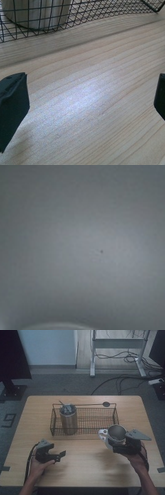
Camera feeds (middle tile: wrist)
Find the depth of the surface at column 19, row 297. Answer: Around 133 millimeters
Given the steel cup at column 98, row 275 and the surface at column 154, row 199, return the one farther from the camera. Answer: The steel cup at column 98, row 275
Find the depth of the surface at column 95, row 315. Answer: Around 141 millimeters
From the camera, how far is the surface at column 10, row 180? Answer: Around 108 millimeters
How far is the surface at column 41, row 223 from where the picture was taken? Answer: Around 123 millimeters
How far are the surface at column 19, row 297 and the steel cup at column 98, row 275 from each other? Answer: Around 30 millimeters
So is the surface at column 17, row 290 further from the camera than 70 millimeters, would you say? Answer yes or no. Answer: Yes
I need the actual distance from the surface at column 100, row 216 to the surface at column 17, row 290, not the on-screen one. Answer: Around 40 millimeters
